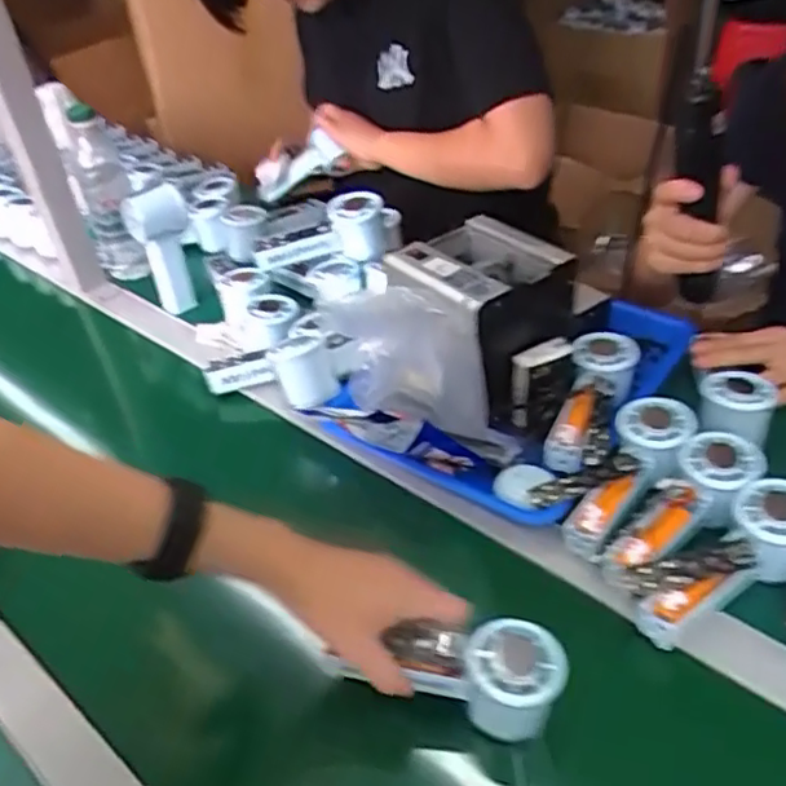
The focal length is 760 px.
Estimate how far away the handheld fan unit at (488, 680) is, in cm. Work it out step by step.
Edge pixels: (324, 652), (536, 737)
Real size ≈ 15.1 cm
Size in the image = √((536 − 324)² + (737 − 652)²) = 228 px
Distance from the camera = focal length × real size / size in the image = 760 × 15.1 / 228 = 50.3 cm
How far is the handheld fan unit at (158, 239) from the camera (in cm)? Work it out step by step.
Edge pixels: (144, 192), (196, 307)
Real size ≈ 14.8 cm
Size in the image = √((196 − 144)² + (307 − 192)²) = 126 px
Distance from the camera = focal length × real size / size in the image = 760 × 14.8 / 126 = 89.3 cm
